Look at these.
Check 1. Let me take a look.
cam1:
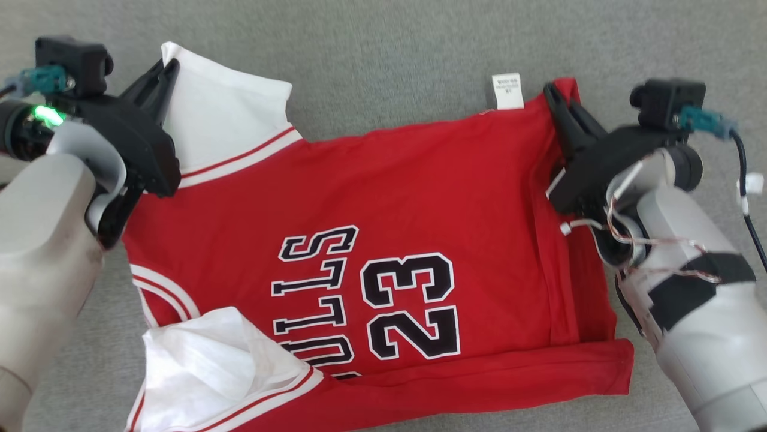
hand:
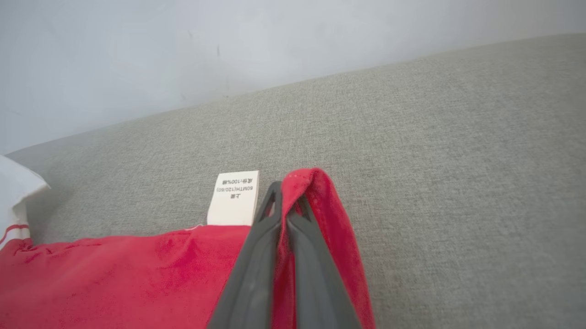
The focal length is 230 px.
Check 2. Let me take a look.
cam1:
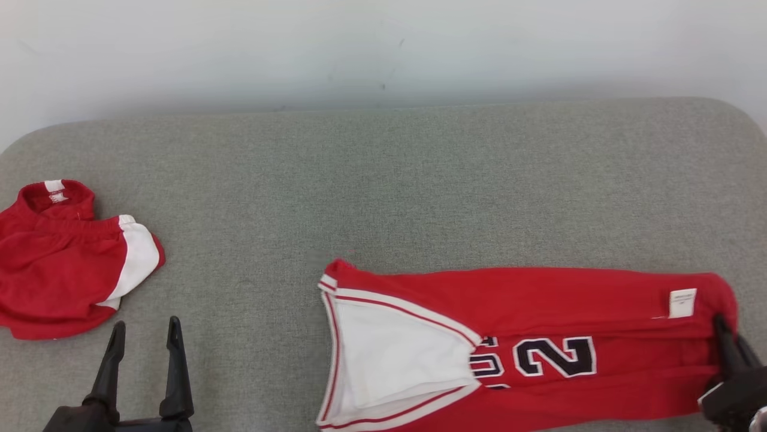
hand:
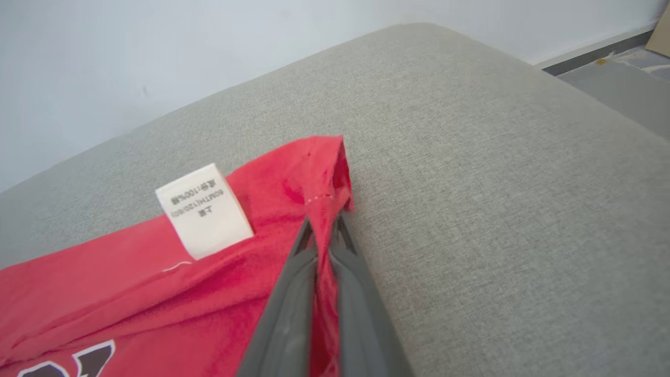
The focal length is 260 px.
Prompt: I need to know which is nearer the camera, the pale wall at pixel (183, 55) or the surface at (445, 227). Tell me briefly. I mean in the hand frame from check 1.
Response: The closer one is the surface at (445, 227).

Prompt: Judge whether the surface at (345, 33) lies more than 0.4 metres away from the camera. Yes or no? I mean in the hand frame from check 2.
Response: yes

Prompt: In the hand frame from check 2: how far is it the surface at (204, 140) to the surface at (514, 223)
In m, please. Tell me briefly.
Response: I get 0.272 metres.

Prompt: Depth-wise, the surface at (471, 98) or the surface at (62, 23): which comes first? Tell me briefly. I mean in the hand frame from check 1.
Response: Looks like the surface at (471, 98).

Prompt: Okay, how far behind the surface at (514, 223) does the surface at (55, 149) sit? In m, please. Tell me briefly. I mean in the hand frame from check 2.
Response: I'd say 0.400 metres.

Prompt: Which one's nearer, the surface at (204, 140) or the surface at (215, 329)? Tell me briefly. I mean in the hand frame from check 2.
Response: The surface at (215, 329), I think.

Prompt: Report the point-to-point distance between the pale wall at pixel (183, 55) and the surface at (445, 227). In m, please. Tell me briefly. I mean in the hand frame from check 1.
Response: The distance is about 0.464 metres.

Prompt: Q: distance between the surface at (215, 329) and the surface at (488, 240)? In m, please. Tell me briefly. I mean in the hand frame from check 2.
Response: Around 0.148 metres, point to point.

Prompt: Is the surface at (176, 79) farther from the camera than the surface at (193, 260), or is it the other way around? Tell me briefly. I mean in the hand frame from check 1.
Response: I'd go with the surface at (176, 79).

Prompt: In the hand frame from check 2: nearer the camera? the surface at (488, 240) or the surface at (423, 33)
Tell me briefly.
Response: Closer: the surface at (488, 240)

